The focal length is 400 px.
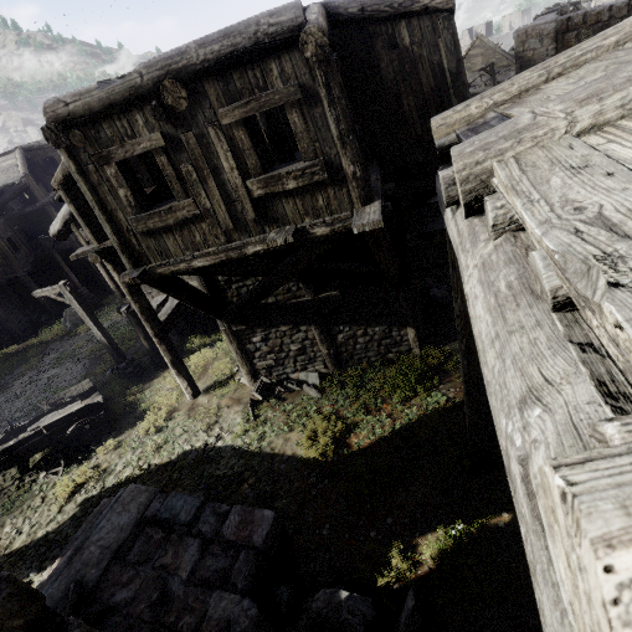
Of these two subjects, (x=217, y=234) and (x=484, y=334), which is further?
(x=217, y=234)

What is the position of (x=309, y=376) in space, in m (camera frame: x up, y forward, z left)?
(-1.69, 11.37, 0.14)

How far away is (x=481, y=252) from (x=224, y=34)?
5.56 meters

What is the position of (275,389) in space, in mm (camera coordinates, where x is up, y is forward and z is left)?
(-2103, 11820, 1157)

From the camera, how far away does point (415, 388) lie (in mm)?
9543

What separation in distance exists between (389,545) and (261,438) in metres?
4.55

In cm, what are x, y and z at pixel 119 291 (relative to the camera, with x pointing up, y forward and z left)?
(90, 1416, 672)

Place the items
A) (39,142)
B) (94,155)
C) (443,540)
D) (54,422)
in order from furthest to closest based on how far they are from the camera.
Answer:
(39,142) > (54,422) > (94,155) > (443,540)

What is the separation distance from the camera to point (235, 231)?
7.18 m

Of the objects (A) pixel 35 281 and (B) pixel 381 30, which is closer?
(B) pixel 381 30

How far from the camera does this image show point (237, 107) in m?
5.95

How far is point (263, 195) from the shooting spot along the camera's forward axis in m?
6.76

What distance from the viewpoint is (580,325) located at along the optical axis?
123 cm

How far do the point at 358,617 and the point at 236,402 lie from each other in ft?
24.1

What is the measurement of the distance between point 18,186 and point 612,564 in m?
30.5

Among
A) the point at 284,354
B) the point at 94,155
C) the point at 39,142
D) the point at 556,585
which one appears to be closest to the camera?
the point at 556,585

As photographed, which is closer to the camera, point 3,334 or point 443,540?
point 443,540

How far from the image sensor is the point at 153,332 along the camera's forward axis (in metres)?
11.6

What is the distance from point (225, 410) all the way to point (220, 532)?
5.21 m

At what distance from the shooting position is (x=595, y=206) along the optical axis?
4.16 feet

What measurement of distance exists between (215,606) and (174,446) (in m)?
5.87

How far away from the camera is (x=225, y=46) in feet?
18.3

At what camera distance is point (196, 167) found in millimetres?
6629
